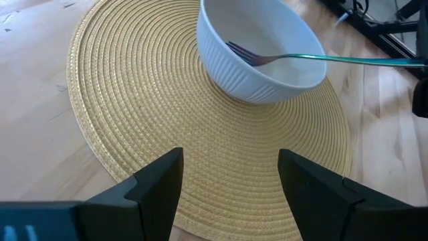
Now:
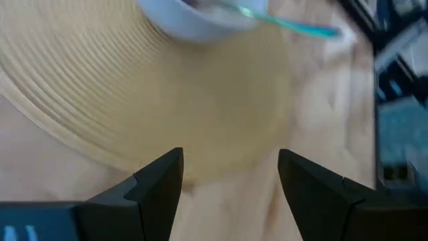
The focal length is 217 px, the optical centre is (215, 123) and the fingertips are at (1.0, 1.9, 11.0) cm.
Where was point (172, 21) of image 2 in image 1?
[238, 85]
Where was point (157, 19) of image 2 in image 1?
[223, 84]
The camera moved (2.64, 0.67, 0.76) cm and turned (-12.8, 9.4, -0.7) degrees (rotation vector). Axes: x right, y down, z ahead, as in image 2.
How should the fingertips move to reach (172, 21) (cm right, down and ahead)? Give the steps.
Same point in image 1: (238, 85)
Lens distortion: small
With the camera's turn undone = (238, 85) rotated by (12.8, -9.4, 0.7) degrees = (203, 32)
Parallax in x = 203 - 172 = 31 px
Pixels from centre = 203 - 215 = -12 px
Depth = (focal length * move right - pixels from centre * move ahead) / parallax = (217 * 2.64 - (-12) * 0.76) / 31 = (572.88 - (-9.12)) / 31 = 582 / 31 = 18.8 cm
Right of the camera = (x - centre x) * depth / focal length = (172 - 215) * 18.8 / 217 = -3.7 cm
Down from the camera = (y - centre y) * depth / focal length = (21 - 123) * 18.8 / 217 = -8.8 cm
Offset = (right, down, depth) - fingertips = (-3.7, -8.8, 18.8) - (1.0, 1.9, 11.0) = (-4.7, -10.7, 7.8) cm
Would the fingertips close on that exact spot? no
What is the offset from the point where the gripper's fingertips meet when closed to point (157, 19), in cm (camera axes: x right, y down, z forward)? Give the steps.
Same point in image 1: (223, 84)
Lens distortion: small
With the camera's turn undone = (223, 84) rotated by (12.8, -9.4, 0.7) degrees = (187, 30)
Parallax in x = 187 - 157 = 30 px
Pixels from centre = 187 - 215 = -28 px
Depth = (focal length * move right - pixels from centre * move ahead) / parallax = (217 * 2.64 - (-28) * 0.76) / 30 = (572.88 - (-21.28)) / 30 = 594.16 / 30 = 19.8 cm
Right of the camera = (x - centre x) * depth / focal length = (157 - 215) * 19.8 / 217 = -5.3 cm
Down from the camera = (y - centre y) * depth / focal length = (19 - 123) * 19.8 / 217 = -9.5 cm
Offset = (right, down, depth) - fingertips = (-5.3, -9.5, 19.8) - (1.0, 1.9, 11.0) = (-6.3, -11.4, 8.8) cm
Would the fingertips close on that exact spot? no
